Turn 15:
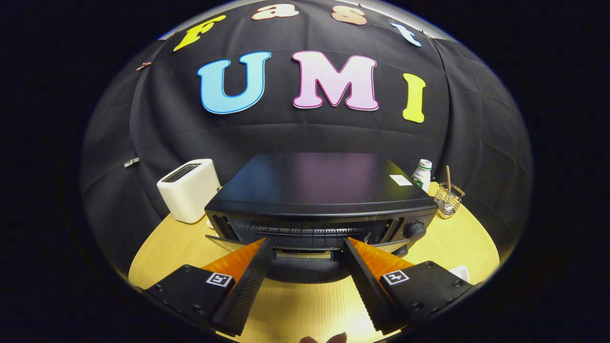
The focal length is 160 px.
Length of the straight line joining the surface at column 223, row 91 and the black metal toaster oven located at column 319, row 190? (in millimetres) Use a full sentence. From the surface at column 223, row 91 to the black metal toaster oven located at column 319, row 190 it is 624 mm.
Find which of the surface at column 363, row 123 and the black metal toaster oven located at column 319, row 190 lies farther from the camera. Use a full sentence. For the surface at column 363, row 123 versus the black metal toaster oven located at column 319, row 190, the deeper object is the surface at column 363, row 123.
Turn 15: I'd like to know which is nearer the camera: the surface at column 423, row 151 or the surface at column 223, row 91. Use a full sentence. From the camera's viewpoint, the closer of the surface at column 423, row 151 and the surface at column 223, row 91 is the surface at column 223, row 91.
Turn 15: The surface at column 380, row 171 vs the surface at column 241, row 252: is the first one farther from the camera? yes
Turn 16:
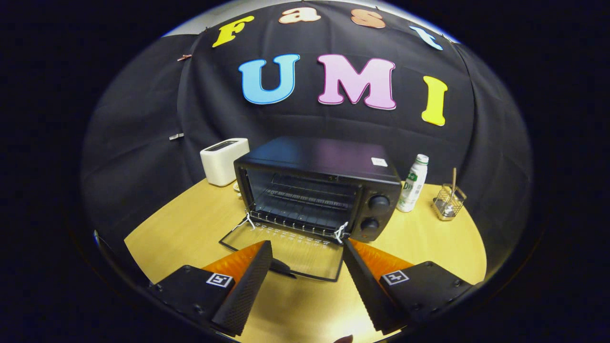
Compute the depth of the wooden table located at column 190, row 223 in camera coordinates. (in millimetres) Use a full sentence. The distance from the camera to the wooden table located at column 190, row 223 comes out to 371 mm.
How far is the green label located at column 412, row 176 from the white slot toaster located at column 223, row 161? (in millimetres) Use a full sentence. The Euclidean distance from the green label located at column 412, row 176 to the white slot toaster located at column 223, row 161 measures 638 mm.
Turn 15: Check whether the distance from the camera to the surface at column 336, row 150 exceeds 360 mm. yes
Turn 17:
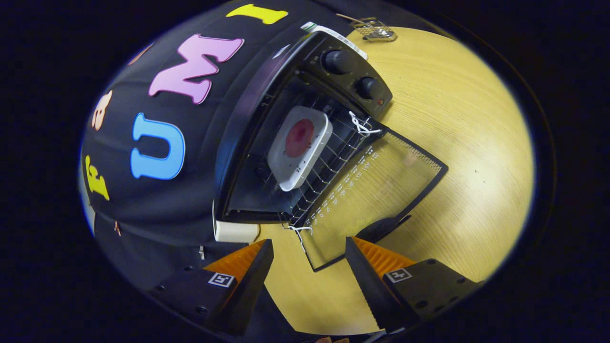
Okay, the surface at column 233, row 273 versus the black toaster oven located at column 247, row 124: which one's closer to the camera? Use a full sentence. Of the surface at column 233, row 273 and the black toaster oven located at column 247, row 124, the lower depth value goes to the surface at column 233, row 273.
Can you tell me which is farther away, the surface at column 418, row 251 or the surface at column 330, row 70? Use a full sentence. Between the surface at column 330, row 70 and the surface at column 418, row 251, the one that lies farther from the camera is the surface at column 418, row 251.
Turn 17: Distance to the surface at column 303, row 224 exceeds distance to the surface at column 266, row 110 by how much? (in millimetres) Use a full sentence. The camera's distance to the surface at column 303, row 224 is greater than its distance to the surface at column 266, row 110 by 205 mm.
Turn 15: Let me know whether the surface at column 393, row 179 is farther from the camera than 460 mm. no
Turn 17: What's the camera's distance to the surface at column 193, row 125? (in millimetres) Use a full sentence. The camera is separated from the surface at column 193, row 125 by 466 mm.
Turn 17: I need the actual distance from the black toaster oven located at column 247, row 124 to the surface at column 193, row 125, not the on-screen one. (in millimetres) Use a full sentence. A straight line from the black toaster oven located at column 247, row 124 to the surface at column 193, row 125 would be 543 mm long.
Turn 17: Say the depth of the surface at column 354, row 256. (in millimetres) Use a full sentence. Judging by eye, the surface at column 354, row 256 is 112 mm from the camera.
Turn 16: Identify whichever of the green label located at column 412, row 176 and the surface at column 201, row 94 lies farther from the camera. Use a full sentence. Between the green label located at column 412, row 176 and the surface at column 201, row 94, the more distant from the lens is the surface at column 201, row 94.
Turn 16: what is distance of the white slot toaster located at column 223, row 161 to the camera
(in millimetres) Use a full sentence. The image puts the white slot toaster located at column 223, row 161 at a depth of 524 mm.
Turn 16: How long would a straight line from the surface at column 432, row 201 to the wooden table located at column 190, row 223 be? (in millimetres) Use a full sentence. The distance separating the surface at column 432, row 201 and the wooden table located at column 190, row 223 is roughly 823 mm.
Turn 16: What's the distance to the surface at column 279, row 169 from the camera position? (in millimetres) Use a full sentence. From where the picture was taken, the surface at column 279, row 169 is about 278 mm away.
